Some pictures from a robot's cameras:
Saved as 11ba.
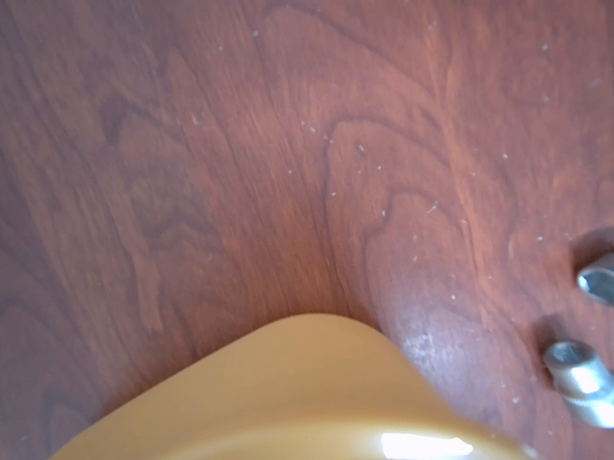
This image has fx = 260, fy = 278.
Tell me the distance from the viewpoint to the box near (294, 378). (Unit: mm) ~67 millimeters
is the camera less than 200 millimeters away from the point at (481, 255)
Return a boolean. true
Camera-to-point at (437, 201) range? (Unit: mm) ~95 millimeters
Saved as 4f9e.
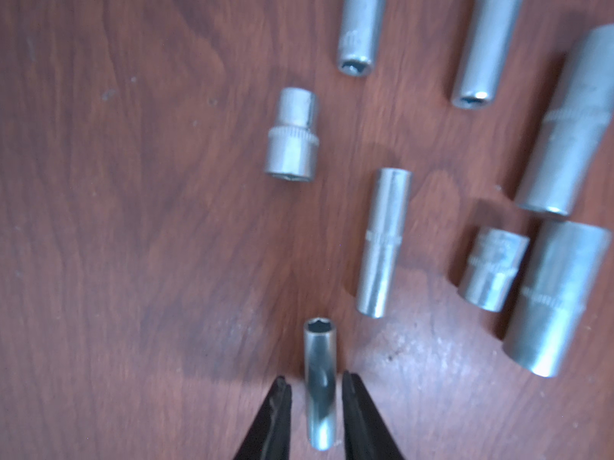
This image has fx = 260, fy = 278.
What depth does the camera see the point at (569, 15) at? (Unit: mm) ~76 millimeters
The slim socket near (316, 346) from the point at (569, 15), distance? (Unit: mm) ~128 millimeters
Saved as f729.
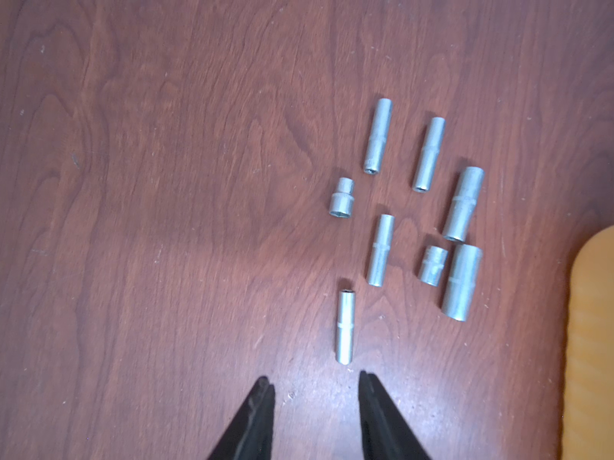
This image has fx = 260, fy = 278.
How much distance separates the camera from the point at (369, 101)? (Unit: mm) ~184 millimeters
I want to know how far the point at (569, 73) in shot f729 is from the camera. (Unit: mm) ~183 millimeters
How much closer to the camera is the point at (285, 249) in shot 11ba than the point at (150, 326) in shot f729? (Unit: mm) 89 millimeters
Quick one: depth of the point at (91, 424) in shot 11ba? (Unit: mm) ~104 millimeters
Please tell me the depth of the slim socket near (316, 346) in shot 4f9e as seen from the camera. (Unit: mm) ~91 millimeters
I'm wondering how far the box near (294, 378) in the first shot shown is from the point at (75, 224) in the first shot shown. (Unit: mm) ~92 millimeters
